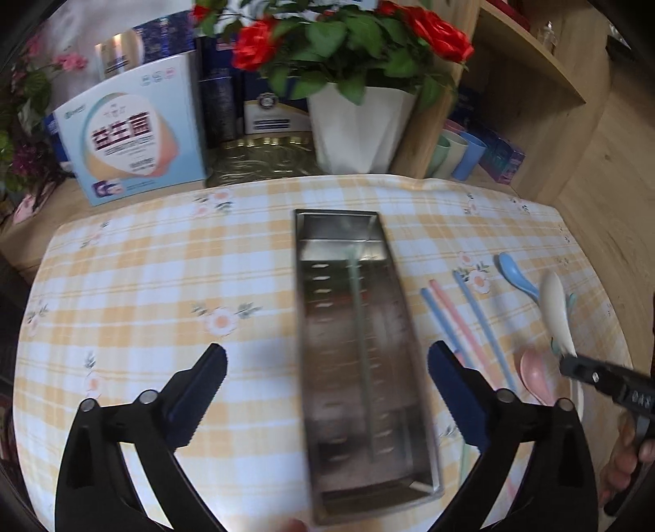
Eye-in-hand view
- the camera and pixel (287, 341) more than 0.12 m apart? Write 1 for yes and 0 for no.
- 1
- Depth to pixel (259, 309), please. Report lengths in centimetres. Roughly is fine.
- Roughly 23 cm
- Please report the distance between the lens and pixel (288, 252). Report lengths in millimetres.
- Roughly 279 mm
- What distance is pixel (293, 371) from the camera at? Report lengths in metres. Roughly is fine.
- Roughly 0.20 m
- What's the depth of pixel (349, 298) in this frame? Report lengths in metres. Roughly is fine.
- Roughly 0.25 m
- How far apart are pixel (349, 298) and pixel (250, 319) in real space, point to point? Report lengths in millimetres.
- Roughly 100 mm
